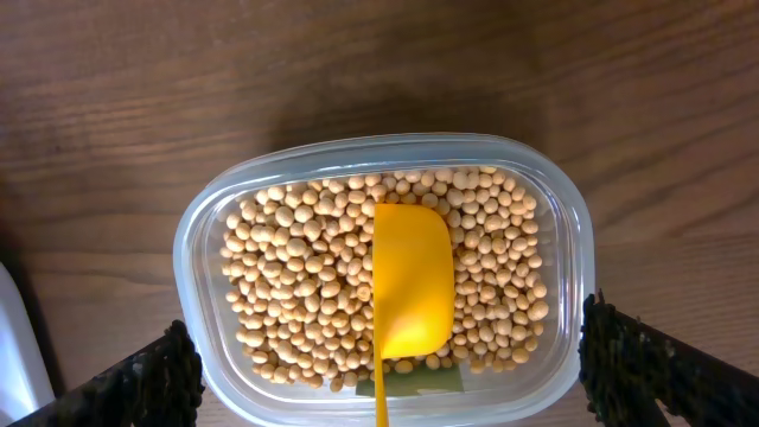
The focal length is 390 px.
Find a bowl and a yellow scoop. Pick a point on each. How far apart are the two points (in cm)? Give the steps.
Bowl: at (502, 397), depth ≈ 16.1 cm
Yellow scoop: at (412, 255), depth ≈ 15.0 cm
Gap across the image ≈ 7.3 cm
Depth gap = 16.1 - 15.0 = 1.1 cm
Total distance = √(gap across the image² + depth gap²) = √(7.3² + 1.1²) = 7.4 cm
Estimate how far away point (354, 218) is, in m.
0.16
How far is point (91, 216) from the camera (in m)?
0.23
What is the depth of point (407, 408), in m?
0.17
